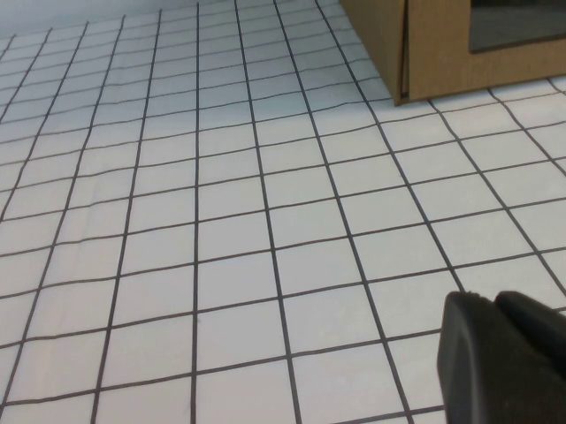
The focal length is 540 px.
Input: Between the spot at pixel <451, 336> and the spot at pixel <149, 309>, which is at greater depth?
Output: the spot at pixel <149, 309>
Input: What's the length of the vector from the spot at pixel <346, 255> to the spot at pixel <451, 336> (centimeters)? Round it.
Output: roughly 16cm
Input: Please identify which of the spot at pixel <346, 255> and the spot at pixel <462, 308> is nearest the camera.
Output: the spot at pixel <462, 308>
Input: Depth estimate for the spot at pixel <398, 305>, please. I need it in centimeters. Round it.
Output: roughly 24cm
Input: Which is closest to the camera between the spot at pixel <523, 187> and the spot at pixel <326, 354>?
Output: the spot at pixel <326, 354>
Input: Checking: how far is the spot at pixel <523, 187> from the spot at pixel <462, 308> (centimeters)? Round it.
Output: roughly 21cm
